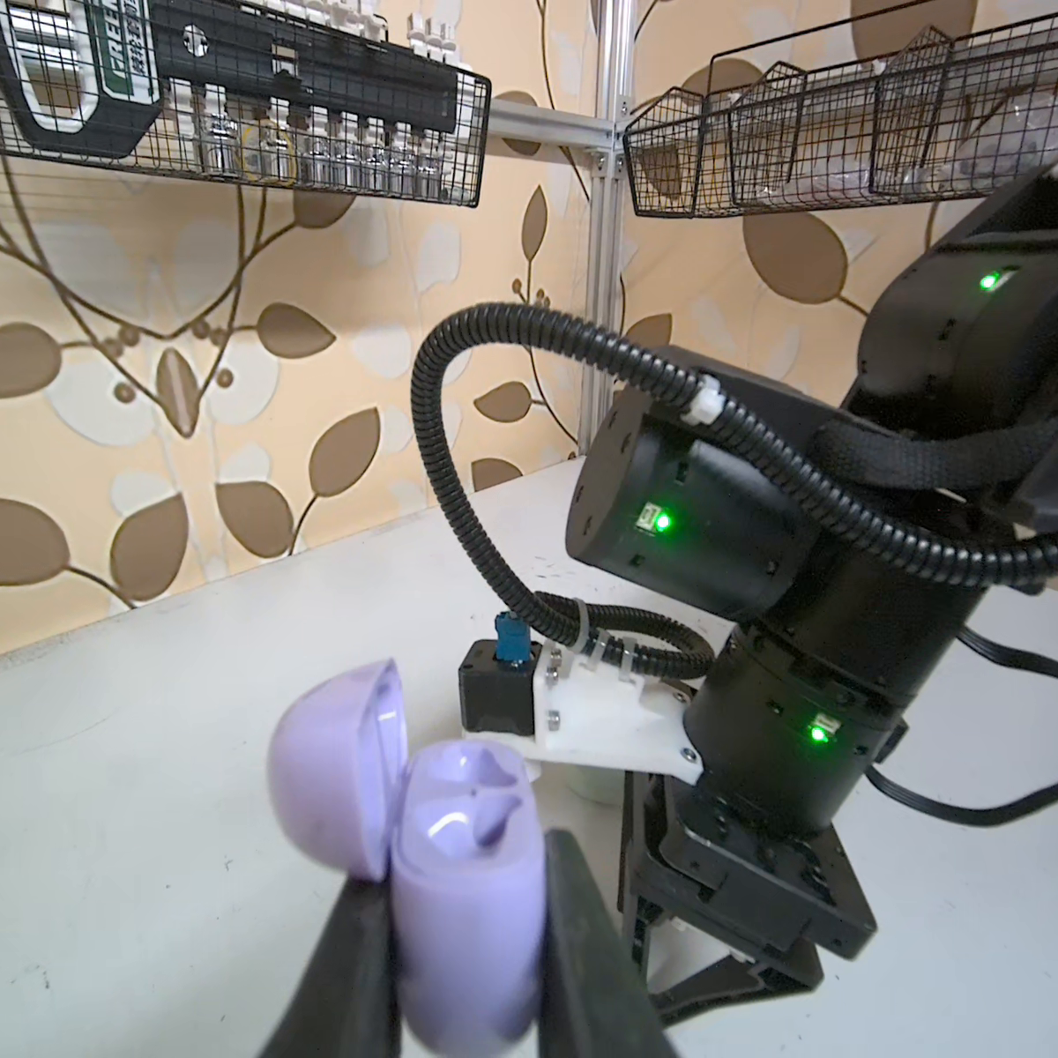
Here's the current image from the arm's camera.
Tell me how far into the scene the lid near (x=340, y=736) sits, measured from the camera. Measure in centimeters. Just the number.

8.0

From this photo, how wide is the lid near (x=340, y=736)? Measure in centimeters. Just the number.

2.0

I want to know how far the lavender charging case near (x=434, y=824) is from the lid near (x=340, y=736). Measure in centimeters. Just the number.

1.7

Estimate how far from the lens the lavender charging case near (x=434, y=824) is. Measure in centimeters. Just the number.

7.9

